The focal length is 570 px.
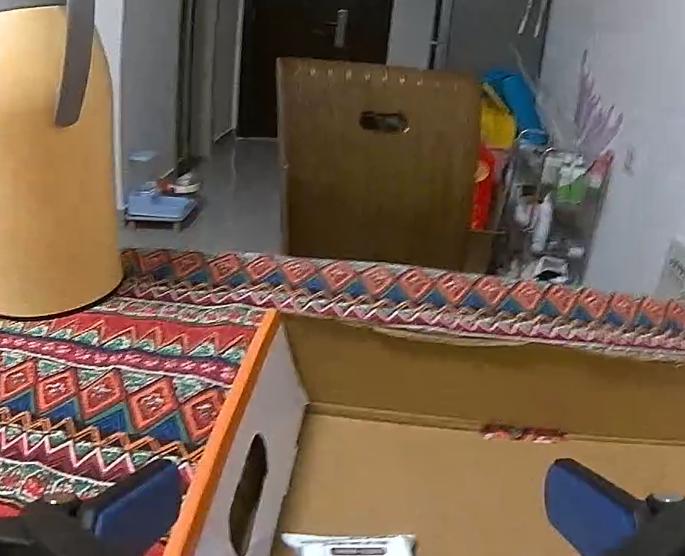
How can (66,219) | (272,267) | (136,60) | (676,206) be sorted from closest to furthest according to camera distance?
(66,219) < (272,267) < (676,206) < (136,60)

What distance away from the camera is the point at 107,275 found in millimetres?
466

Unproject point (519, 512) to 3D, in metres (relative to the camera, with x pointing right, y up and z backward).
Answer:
(0.096, -0.127, -0.283)

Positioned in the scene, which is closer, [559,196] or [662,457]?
[662,457]

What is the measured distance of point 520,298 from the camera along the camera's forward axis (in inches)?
20.56

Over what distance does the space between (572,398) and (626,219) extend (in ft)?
5.189

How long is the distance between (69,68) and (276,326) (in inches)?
9.24

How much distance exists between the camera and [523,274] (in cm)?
197.7

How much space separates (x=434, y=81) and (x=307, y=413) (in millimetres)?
869

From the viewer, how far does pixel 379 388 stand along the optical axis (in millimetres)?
342

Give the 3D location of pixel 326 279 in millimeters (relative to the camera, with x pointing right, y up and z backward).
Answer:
(-15, -1, -523)

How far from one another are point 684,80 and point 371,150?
3.305ft

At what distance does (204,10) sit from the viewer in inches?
138.19

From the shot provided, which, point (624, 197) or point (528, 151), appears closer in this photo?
point (624, 197)

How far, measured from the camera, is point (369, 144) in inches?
40.83

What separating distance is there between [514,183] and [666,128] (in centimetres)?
69.7

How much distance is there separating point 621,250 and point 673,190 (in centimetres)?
35.7

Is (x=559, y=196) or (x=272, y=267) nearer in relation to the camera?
(x=272, y=267)

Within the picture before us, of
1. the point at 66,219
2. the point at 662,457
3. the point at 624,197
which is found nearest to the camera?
the point at 662,457

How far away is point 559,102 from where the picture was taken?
238.5 cm

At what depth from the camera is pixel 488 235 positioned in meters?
1.858

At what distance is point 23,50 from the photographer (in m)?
0.349

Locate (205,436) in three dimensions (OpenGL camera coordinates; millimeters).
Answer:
(-82, -93, -324)
